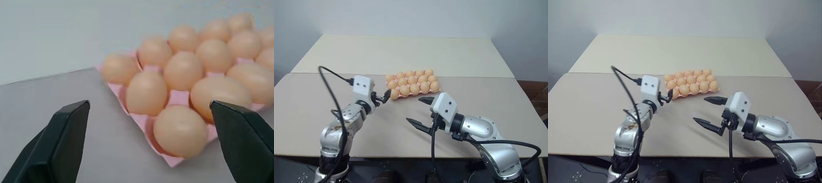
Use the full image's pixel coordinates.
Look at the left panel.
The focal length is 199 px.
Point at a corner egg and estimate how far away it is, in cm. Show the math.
Pixel: (181, 130)
Edge pixels: (161, 112), (200, 151)
Size in pixels = sqrt((200 - 161)**2 + (151 - 112)**2) = 55 px
Real size ~ 4.4 cm
Depth = focal length * real size / size in pixels = 199 * 4.4 / 55 = 15.9 cm
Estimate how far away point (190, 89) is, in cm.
19.8
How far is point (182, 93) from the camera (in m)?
0.188
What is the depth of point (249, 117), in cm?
7.6
